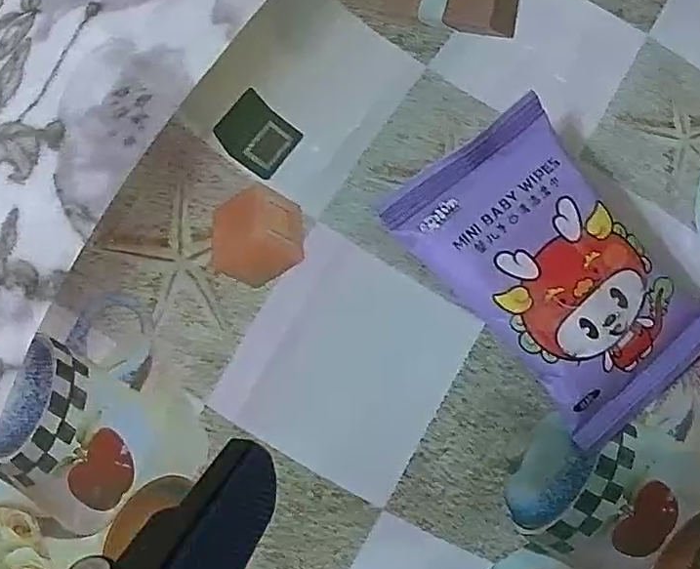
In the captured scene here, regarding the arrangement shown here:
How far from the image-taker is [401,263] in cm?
19.1

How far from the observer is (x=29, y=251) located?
20.7 cm

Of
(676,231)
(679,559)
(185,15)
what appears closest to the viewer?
(679,559)

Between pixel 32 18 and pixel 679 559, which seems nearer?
pixel 679 559

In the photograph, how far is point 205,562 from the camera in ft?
0.290

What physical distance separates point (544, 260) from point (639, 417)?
0.063 m

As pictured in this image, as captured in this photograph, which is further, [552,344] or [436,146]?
[436,146]

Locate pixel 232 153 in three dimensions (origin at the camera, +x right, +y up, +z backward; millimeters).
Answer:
(-40, 42, -191)

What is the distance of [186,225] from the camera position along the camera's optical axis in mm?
188

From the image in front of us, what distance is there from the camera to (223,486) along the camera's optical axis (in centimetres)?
9.7

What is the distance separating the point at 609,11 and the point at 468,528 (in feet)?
0.665

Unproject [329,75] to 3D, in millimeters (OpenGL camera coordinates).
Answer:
(-10, 71, -197)

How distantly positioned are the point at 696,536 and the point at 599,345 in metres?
0.080

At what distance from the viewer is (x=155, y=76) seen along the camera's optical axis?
21.7 cm

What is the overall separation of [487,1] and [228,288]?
142mm

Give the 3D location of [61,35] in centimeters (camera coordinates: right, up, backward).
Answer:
(-13.4, 10.4, -22.7)

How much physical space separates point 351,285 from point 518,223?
5.6 cm

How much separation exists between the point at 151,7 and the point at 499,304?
0.187 meters

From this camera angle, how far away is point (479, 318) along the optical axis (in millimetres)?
187

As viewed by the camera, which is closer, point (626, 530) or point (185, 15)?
point (626, 530)

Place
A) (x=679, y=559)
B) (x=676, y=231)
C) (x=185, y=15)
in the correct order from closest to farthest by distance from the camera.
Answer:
1. (x=679, y=559)
2. (x=676, y=231)
3. (x=185, y=15)

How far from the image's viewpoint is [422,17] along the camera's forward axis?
0.205 meters

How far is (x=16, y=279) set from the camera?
20.5cm
